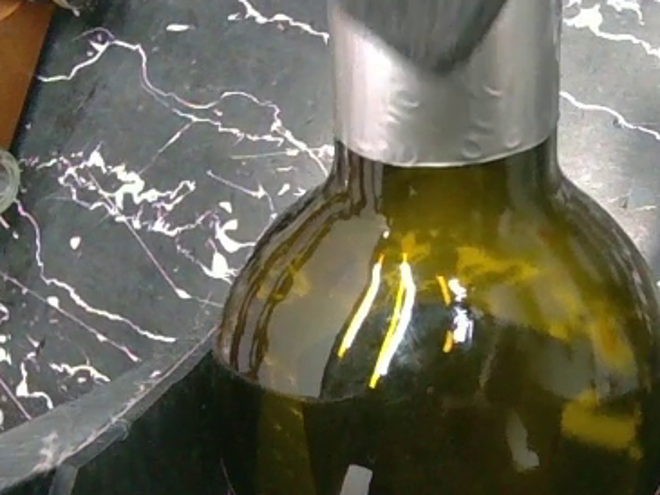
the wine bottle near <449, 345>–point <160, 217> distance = 26.1 cm
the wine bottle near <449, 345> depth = 9.4 cm
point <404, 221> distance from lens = 9.5 cm
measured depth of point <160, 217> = 34.0 cm
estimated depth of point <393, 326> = 9.6 cm
